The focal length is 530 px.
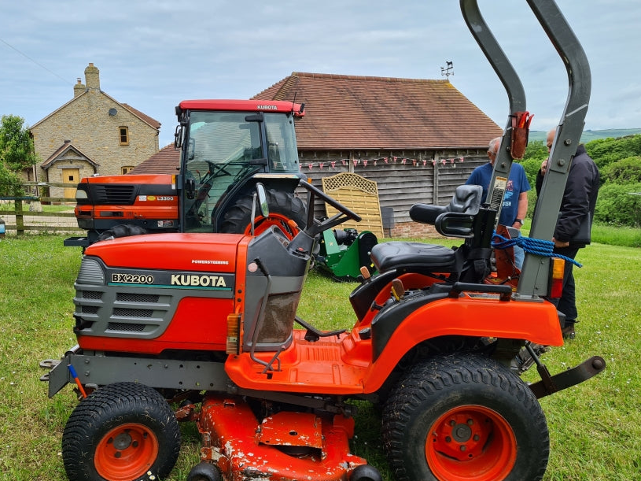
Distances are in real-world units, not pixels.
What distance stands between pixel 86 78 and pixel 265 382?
34595 mm

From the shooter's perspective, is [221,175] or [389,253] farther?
[221,175]

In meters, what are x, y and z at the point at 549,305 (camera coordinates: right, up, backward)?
(1.09, -0.31, -2.54)

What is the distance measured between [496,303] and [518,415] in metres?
0.52

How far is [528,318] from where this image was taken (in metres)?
2.52

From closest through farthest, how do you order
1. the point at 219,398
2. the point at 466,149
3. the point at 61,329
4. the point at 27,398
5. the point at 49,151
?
the point at 219,398 → the point at 27,398 → the point at 61,329 → the point at 466,149 → the point at 49,151

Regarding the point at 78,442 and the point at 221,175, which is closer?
the point at 78,442

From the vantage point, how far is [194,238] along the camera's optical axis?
2857 millimetres

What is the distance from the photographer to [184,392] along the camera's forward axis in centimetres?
300

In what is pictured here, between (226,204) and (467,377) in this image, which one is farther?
(226,204)

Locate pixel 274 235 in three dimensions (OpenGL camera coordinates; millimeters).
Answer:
(-248, 24, -2790)

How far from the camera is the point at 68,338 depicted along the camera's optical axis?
465 cm

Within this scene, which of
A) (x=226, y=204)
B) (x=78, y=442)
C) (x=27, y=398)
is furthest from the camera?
(x=226, y=204)

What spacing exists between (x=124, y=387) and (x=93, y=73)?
1353 inches

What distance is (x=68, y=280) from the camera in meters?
7.12

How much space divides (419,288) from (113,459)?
6.35 ft

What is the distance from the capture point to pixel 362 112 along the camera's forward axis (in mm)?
16159

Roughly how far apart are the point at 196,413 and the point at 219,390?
0.26 meters

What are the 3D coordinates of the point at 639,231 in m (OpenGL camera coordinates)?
(10.73, 0.31, -18.21)

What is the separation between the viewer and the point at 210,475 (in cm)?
242

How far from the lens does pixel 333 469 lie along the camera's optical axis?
2.48 metres

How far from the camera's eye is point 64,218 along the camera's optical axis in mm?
19575

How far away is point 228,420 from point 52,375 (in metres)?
0.95
